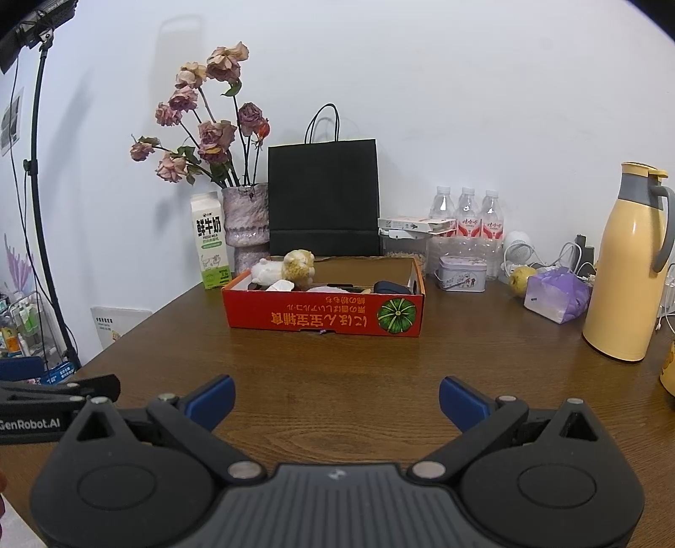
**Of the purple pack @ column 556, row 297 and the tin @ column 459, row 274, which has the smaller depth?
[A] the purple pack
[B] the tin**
A

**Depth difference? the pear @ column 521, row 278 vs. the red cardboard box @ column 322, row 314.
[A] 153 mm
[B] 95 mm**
B

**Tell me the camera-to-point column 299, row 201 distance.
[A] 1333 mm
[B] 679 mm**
B

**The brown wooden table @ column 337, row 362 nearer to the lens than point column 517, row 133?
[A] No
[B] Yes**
B

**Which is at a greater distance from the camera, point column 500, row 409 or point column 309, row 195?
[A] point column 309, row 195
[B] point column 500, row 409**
A

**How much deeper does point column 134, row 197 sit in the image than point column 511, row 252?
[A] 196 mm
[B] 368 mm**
A

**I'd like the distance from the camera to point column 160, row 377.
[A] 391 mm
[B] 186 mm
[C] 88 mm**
A

